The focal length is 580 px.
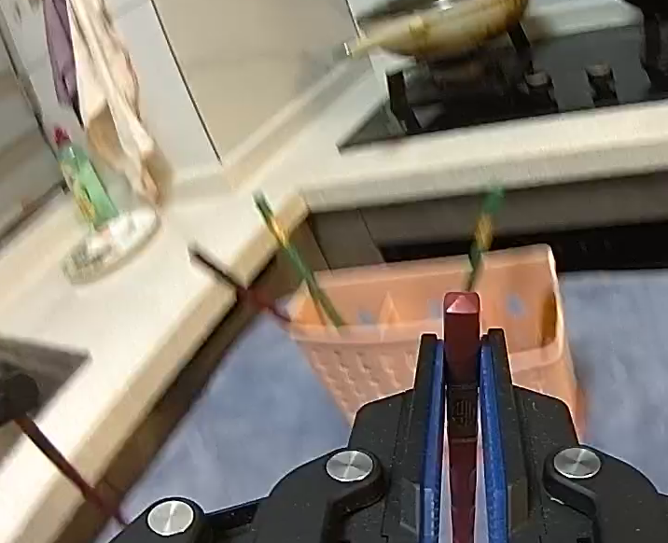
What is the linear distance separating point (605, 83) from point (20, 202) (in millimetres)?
1119

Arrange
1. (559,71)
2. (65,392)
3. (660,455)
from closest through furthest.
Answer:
(660,455) → (65,392) → (559,71)

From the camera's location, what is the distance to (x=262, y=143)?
39.93 inches

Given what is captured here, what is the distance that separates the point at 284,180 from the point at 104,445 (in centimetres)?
51.3

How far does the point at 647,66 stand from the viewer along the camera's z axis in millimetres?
741

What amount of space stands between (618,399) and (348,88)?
996 mm

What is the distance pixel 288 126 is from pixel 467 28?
399 millimetres

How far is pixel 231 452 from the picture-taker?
0.54m

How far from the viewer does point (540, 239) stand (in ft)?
2.49

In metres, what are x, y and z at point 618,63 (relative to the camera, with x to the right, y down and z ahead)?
(0.449, -0.334, 0.805)

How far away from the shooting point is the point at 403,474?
0.270ft

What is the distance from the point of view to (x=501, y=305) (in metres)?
0.40

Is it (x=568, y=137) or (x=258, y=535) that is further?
(x=568, y=137)

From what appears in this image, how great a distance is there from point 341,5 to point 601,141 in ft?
2.76

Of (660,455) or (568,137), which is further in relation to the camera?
(568,137)

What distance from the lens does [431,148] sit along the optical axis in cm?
79.8

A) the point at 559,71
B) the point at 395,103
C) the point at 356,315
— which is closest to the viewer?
the point at 356,315

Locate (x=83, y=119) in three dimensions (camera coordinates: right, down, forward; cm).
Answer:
(-44.4, -24.3, 91.2)

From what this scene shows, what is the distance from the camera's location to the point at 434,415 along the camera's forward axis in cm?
9.5

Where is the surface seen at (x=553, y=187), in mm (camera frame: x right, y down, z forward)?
(278, -106, 692)

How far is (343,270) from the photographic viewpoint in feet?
3.16

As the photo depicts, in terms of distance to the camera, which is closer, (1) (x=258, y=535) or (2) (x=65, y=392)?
(1) (x=258, y=535)

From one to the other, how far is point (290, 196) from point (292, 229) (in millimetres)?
49
